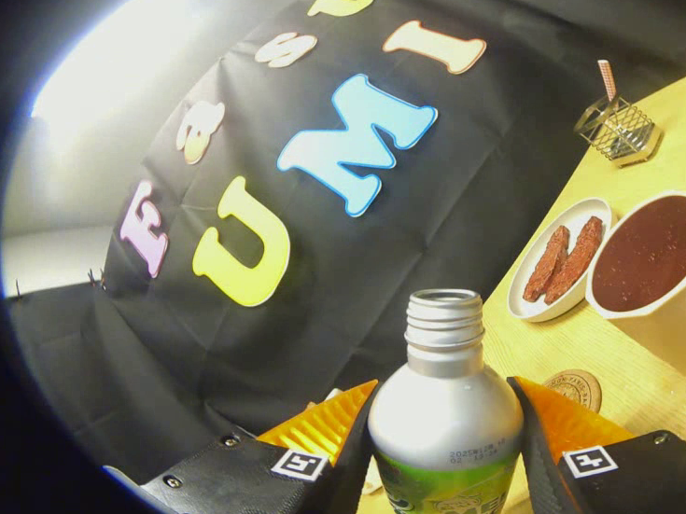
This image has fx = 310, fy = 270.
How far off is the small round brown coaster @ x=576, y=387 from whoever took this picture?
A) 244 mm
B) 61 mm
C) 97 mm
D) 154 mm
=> D
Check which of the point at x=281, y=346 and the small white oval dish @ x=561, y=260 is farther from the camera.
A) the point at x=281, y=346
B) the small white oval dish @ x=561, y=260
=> A
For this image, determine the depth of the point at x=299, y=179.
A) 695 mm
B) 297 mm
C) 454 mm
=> A
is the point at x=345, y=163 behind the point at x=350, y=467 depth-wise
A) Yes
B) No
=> A
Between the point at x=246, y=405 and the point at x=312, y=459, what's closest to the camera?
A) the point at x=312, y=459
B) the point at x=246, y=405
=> A
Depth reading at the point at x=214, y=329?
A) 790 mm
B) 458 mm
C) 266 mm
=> A
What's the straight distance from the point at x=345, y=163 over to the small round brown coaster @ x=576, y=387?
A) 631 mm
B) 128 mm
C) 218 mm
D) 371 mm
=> A
